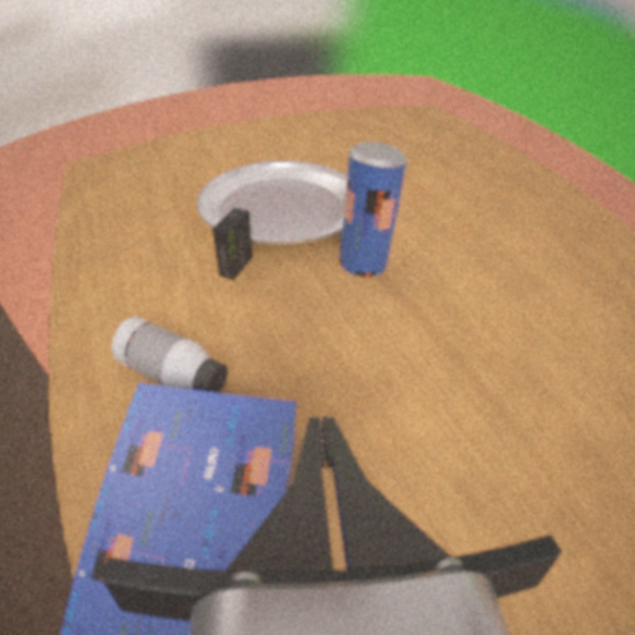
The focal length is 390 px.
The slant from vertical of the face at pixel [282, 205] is 90°.
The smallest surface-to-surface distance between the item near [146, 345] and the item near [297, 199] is 14.9cm.
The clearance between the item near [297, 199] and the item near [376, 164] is 1.6cm.
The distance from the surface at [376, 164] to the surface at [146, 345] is 24.0cm.
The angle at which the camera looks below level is 46°.
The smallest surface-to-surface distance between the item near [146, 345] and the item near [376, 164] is 17.5cm.
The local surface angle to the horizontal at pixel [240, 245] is 90°.
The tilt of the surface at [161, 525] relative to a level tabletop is 0°.
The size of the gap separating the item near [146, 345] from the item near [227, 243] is 10.2cm.
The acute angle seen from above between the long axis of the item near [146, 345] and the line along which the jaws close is 27°.
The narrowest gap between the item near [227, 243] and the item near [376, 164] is 9.4cm.
